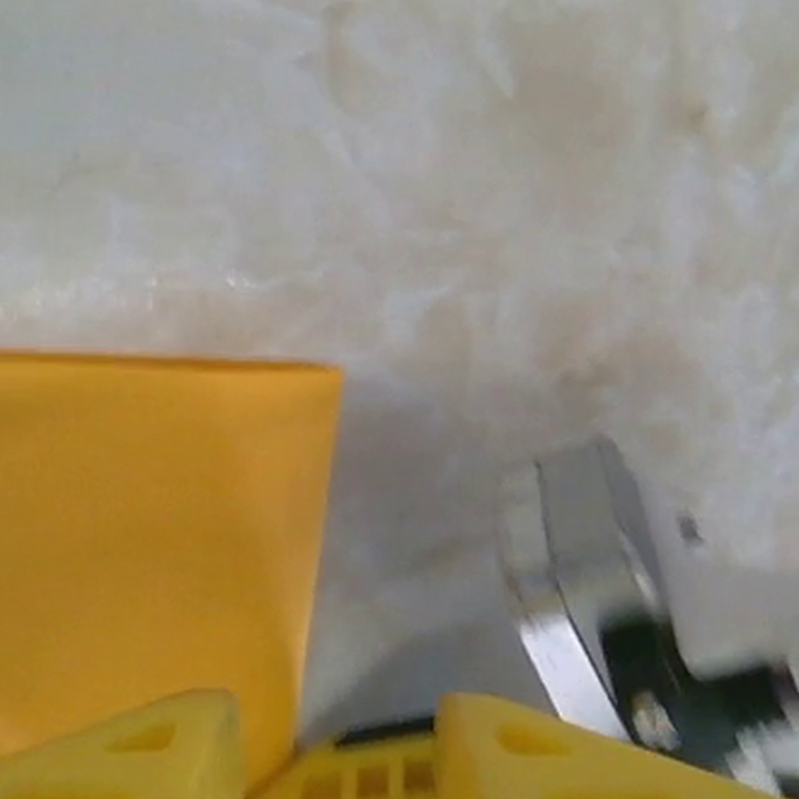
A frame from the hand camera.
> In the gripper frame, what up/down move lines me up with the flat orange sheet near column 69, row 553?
down: 0.034 meters
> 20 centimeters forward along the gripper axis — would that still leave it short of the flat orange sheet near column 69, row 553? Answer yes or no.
no
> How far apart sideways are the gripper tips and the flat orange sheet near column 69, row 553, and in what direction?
left: 0.050 meters
